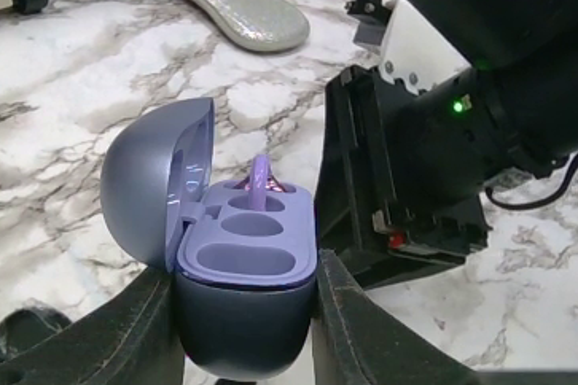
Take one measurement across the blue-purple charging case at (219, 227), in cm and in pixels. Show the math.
Actual size ≈ 5.4 cm
Edges: (147, 113), (297, 351)
Size in pixels = sqrt((297 - 147)^2 + (351 - 113)^2) = 281 px
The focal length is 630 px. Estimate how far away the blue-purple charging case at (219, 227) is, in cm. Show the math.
Distance from the camera = focal length * actual size / size in pixels = 630 * 5.4 / 281 = 12.1 cm
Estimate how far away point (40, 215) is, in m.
0.359
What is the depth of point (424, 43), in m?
0.344
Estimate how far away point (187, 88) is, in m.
0.486
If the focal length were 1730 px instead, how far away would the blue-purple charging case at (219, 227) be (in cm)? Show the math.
Distance from the camera = focal length * actual size / size in pixels = 1730 * 5.4 / 281 = 33.2 cm
